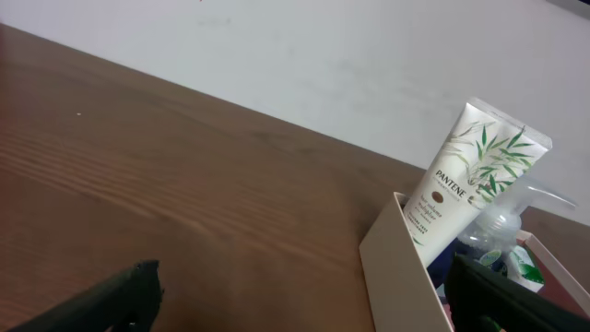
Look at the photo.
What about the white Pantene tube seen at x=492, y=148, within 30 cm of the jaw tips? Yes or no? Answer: Yes.
